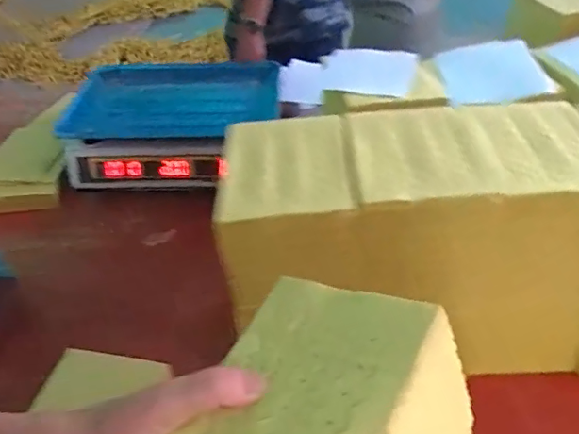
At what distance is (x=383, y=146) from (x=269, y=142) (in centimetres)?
11.1

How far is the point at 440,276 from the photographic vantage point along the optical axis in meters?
0.488

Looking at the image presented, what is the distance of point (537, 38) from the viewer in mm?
776

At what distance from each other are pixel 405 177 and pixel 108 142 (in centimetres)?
47.3

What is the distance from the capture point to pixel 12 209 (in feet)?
2.605

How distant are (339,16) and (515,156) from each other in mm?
1308

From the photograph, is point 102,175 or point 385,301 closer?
point 385,301

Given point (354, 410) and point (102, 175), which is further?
point (102, 175)

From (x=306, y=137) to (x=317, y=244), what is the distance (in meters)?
0.116

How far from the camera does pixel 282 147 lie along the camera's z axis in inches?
20.09

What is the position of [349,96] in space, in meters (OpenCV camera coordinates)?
(0.066, -0.132, 0.582)

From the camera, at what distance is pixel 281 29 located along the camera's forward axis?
61.60 inches

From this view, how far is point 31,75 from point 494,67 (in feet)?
8.232

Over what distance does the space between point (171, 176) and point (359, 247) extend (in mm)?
405

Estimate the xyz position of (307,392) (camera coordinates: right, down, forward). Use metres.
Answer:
(0.010, 0.098, 0.297)

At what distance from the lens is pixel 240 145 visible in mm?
540

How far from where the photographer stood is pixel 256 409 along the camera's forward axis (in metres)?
0.302

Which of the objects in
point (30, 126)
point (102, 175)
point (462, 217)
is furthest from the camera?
point (30, 126)

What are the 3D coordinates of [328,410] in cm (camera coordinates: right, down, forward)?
(2.1, 10.3, 28.1)

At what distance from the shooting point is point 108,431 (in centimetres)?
30.9

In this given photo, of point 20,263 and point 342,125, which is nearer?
point 342,125

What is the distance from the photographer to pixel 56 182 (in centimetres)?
79.8

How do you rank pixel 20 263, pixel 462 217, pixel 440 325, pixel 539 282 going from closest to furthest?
pixel 440 325, pixel 462 217, pixel 539 282, pixel 20 263
